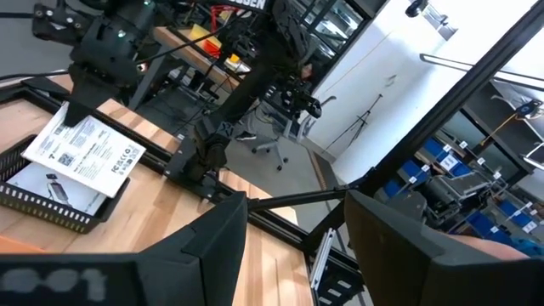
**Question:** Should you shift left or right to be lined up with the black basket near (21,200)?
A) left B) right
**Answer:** A) left

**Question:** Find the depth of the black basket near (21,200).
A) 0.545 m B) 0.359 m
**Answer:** B) 0.359 m

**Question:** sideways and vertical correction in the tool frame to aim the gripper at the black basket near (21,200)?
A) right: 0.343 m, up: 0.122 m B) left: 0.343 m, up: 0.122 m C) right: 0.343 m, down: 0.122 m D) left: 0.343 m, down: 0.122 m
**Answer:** D) left: 0.343 m, down: 0.122 m

